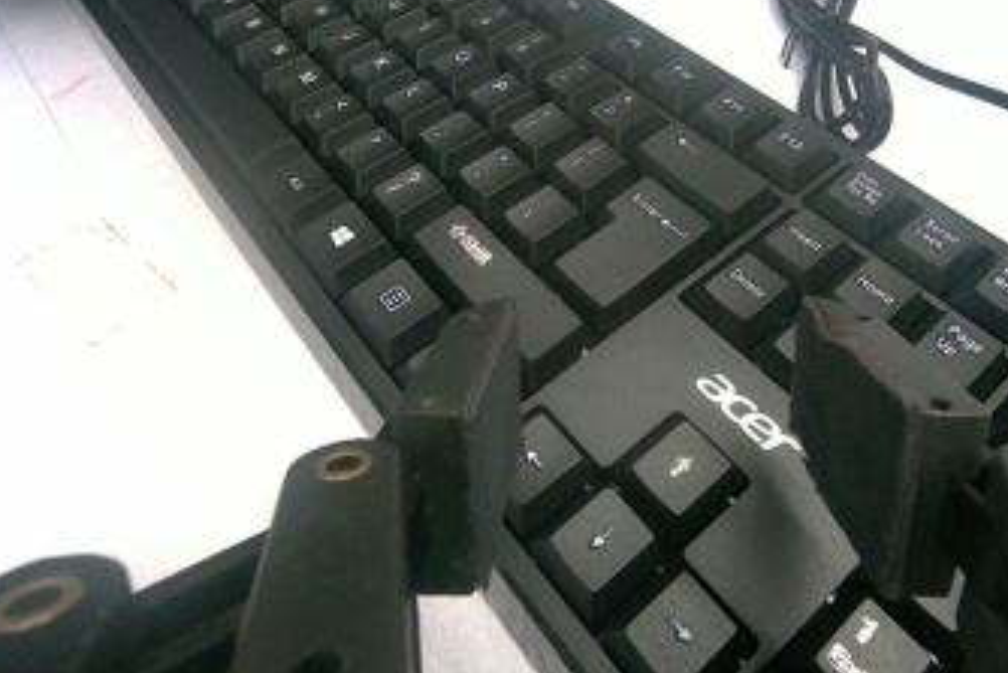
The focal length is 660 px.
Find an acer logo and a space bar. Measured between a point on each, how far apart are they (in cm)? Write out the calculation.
Acer logo: pixel (759, 427), depth ≈ 12.5 cm
Space bar: pixel (239, 122), depth ≈ 17.8 cm
Gap across the image ≈ 14.8 cm
Depth gap = 17.8 − 12.5 = 5.3 cm
Straight-line distance = √(gap across the image² + depth gap²) = √(14.8² + 5.3²) = 15.7 cm
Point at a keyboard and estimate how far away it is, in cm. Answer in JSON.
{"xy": [466, 143], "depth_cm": 16.6}
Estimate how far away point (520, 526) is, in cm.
11.5
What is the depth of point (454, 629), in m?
0.120
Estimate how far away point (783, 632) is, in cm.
10.5
